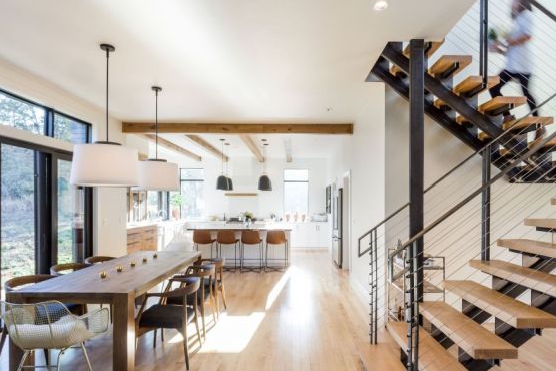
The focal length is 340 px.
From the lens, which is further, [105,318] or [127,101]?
[127,101]

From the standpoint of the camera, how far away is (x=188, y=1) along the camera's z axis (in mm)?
2616

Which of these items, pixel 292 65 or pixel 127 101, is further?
pixel 127 101

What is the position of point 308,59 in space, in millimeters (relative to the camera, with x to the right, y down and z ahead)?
(312, -1247, 3495)

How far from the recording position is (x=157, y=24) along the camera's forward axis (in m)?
2.99

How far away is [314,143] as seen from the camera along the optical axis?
329 inches

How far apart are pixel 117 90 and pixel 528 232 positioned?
5.41m

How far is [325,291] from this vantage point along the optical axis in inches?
214

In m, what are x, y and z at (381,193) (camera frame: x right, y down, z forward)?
(1.28, 0.10, 4.13)

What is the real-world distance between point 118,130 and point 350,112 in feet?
13.5

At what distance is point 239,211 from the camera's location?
1092 cm

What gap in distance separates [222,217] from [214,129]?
510 centimetres

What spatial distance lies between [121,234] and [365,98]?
15.5 ft

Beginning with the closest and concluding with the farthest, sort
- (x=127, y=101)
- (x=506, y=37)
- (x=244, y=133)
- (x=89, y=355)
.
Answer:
(x=89, y=355) < (x=506, y=37) < (x=127, y=101) < (x=244, y=133)

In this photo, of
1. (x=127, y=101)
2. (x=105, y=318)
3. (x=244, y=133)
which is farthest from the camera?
(x=244, y=133)

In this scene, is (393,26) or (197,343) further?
(197,343)

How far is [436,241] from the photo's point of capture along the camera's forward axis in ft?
12.7

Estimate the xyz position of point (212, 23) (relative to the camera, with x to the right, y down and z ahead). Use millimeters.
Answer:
(-519, -1308, 2917)

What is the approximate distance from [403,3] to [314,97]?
7.55 feet

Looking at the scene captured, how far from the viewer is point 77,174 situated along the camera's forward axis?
2983 mm

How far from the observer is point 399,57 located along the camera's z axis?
326 centimetres

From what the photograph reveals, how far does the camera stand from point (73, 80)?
4.44 metres

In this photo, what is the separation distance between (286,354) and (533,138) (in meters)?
3.50
